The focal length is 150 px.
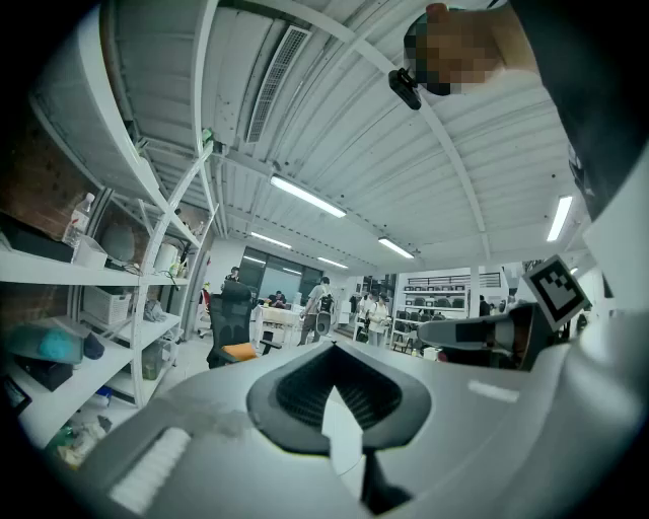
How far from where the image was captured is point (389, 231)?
308.8 cm

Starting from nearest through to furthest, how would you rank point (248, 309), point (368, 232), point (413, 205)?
1. point (248, 309)
2. point (413, 205)
3. point (368, 232)

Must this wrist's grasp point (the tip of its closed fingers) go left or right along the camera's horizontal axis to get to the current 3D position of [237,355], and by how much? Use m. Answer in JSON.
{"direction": "left", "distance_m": 0.776}

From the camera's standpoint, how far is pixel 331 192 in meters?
2.345

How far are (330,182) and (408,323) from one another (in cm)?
375.5

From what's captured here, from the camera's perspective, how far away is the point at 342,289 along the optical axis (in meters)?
4.935

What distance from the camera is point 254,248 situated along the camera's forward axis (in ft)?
14.780

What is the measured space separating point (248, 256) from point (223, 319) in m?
3.701

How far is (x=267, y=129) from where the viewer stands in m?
1.398

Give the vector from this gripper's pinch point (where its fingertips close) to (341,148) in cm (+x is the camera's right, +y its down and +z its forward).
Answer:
(14.9, -141.0, 144.1)

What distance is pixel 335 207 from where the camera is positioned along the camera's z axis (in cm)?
212.2

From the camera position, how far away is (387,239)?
273.9 cm

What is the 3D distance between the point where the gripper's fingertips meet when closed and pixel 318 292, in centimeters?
283.1

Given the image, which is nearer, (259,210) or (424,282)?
(259,210)

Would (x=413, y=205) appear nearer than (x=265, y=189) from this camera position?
Yes

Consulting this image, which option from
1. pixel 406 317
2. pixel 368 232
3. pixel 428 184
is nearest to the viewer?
pixel 428 184

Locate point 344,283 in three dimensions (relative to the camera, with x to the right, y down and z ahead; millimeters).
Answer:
(549, 680, 5075)

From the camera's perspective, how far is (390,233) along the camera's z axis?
10.403ft

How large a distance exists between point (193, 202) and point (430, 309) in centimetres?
488.2

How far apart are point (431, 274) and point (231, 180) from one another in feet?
17.997

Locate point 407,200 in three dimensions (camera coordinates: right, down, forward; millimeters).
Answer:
(1220, -973, 2105)

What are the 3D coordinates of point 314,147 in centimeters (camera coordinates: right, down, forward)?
(-15.9, -141.1, 159.5)

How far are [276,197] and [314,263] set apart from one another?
2.599m

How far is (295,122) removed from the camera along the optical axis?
1.275 m

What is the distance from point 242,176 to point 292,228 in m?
1.883

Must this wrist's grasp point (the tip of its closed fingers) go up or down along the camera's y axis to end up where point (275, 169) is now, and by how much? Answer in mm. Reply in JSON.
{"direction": "up", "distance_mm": 1128}
